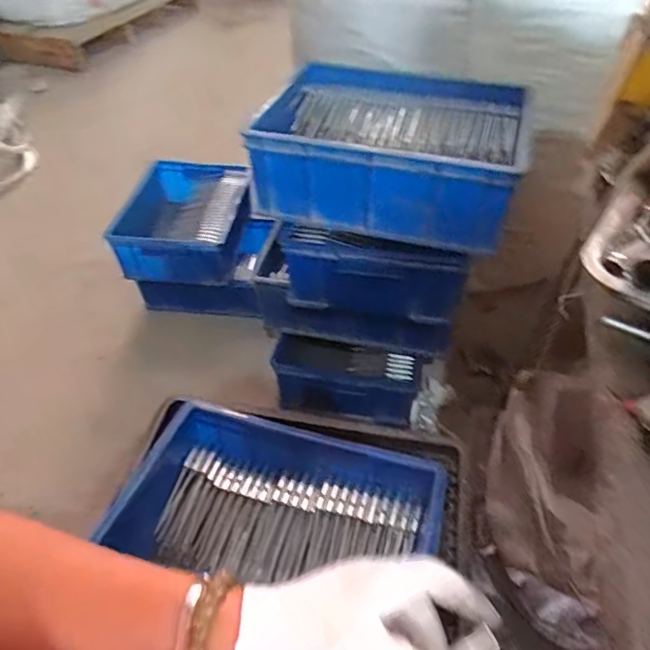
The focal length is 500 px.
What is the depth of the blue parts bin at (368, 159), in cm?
81.7
